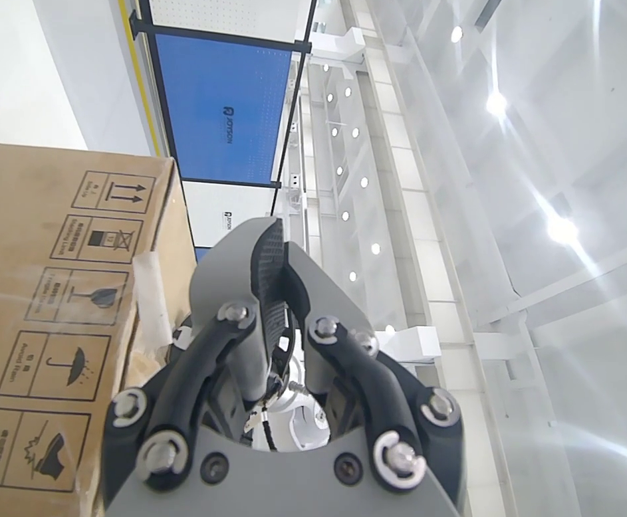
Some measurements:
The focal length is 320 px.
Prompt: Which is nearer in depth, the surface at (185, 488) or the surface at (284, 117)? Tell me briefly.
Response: The surface at (185, 488), it seems.

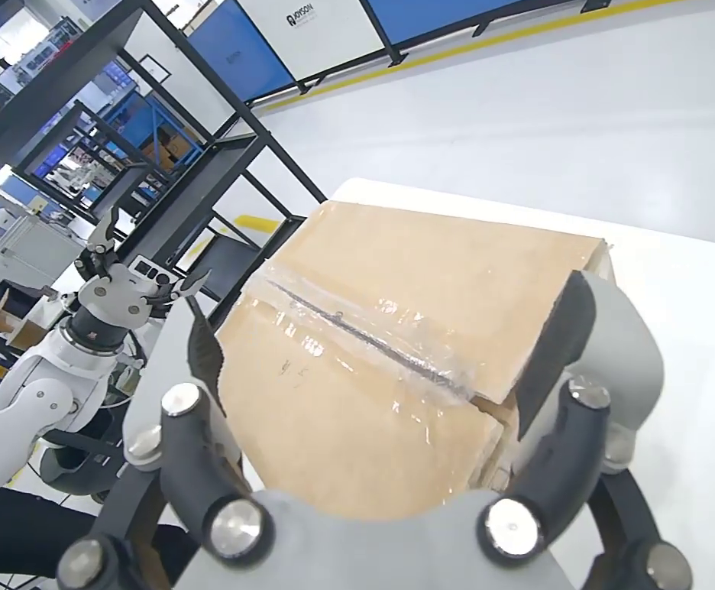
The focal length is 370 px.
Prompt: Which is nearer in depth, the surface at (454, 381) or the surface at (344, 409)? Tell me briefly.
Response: The surface at (454, 381), it seems.

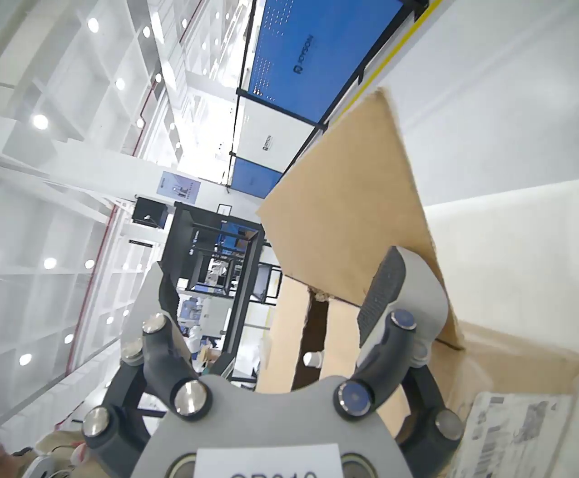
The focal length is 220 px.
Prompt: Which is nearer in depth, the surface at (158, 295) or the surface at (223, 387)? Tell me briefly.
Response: The surface at (223, 387), it seems.

